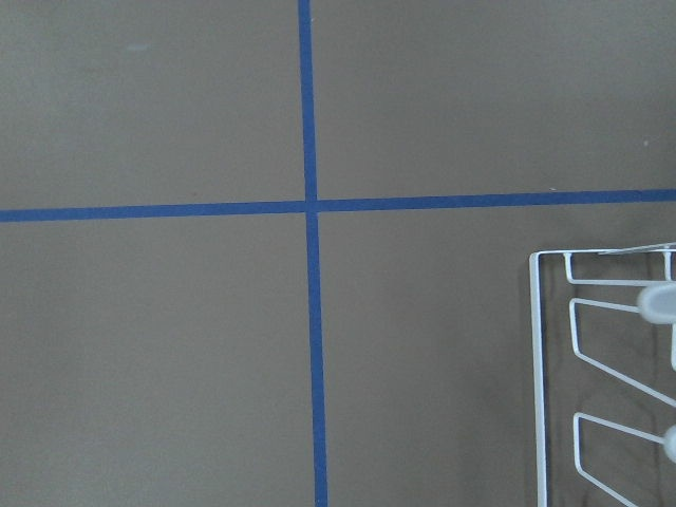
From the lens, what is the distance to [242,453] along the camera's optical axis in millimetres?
358

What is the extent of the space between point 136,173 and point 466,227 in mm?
241

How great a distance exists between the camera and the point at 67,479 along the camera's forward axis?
0.353 metres

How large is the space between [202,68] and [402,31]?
0.481 ft

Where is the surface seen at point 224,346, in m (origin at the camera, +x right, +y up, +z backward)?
(-0.082, -0.066, -0.355)

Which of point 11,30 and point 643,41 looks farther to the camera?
point 643,41

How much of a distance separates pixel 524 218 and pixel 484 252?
0.129 feet

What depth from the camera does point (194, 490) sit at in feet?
1.171

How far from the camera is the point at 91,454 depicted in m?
0.353

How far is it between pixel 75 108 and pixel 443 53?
26.5 centimetres

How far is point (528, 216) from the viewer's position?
1.189ft

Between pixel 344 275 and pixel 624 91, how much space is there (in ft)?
0.817

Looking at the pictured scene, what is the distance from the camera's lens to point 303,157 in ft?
1.161

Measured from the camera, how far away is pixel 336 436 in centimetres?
36.0

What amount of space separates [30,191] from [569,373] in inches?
16.26

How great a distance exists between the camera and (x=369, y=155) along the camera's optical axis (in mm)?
356

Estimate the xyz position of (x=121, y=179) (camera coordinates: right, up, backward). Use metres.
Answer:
(-0.154, 0.054, -0.348)

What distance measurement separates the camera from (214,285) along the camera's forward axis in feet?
1.161

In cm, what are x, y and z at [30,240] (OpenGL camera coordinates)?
(-21.8, 1.1, -34.7)
